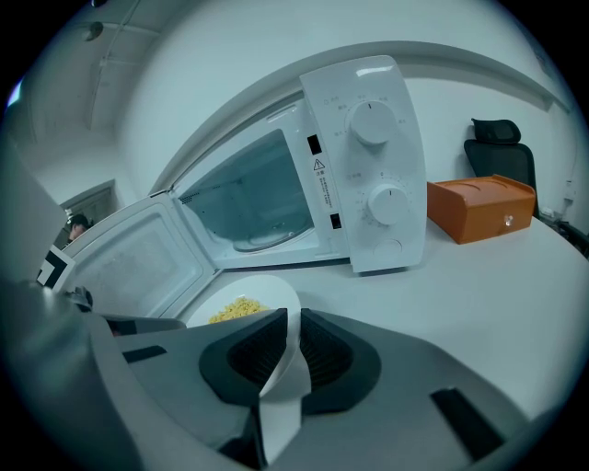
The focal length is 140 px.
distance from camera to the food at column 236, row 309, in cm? 14.1 centimeters
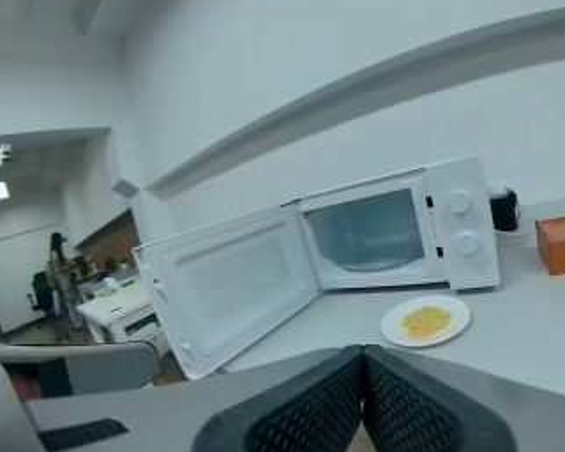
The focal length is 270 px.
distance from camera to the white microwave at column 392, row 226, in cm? 78.7 centimeters
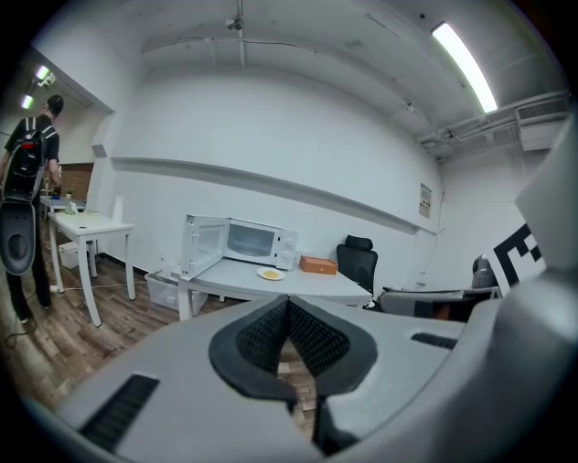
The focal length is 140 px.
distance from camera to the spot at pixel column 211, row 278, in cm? 53.5 centimeters
